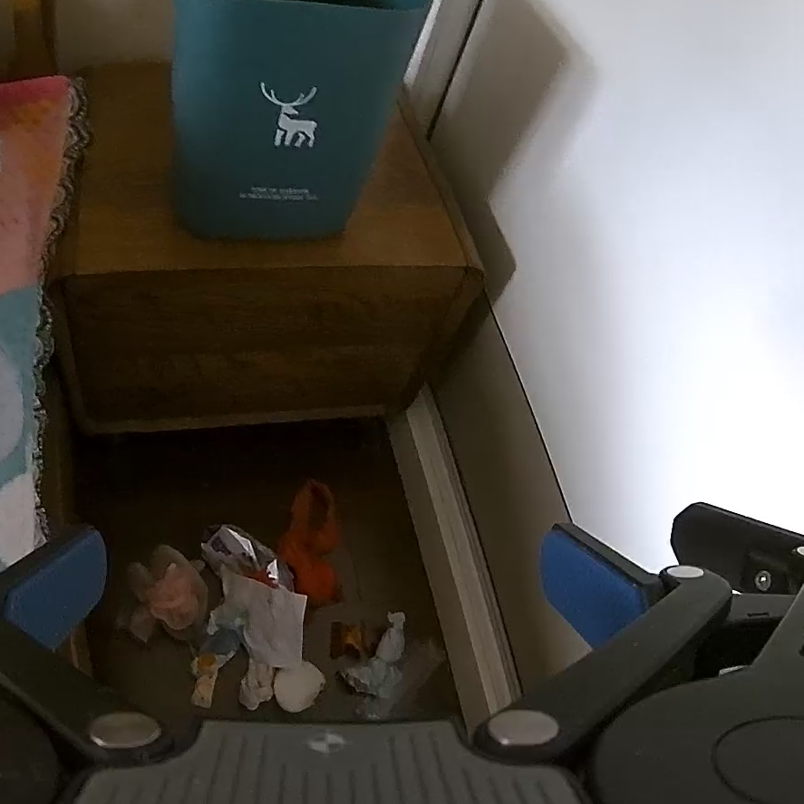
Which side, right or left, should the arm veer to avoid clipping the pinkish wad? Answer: Right
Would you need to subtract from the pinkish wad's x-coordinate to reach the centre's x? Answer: No
